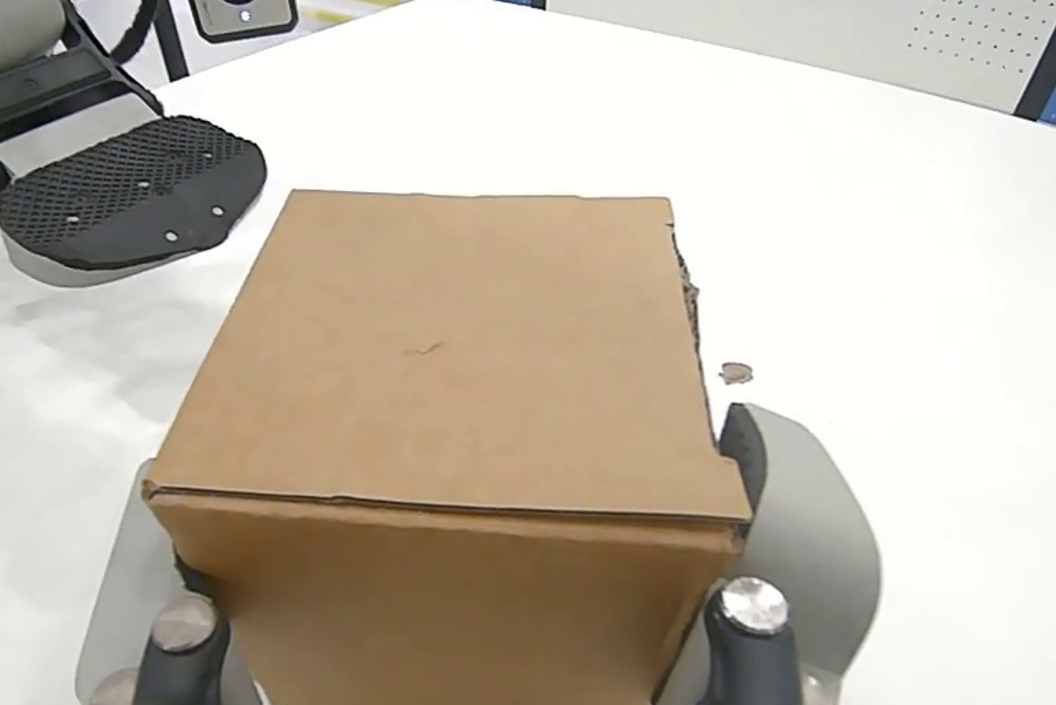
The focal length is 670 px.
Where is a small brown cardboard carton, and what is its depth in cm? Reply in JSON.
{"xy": [452, 494], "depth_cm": 8.7}
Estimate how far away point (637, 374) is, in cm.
10.2
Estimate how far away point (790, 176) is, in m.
0.350
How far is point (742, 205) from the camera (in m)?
0.329
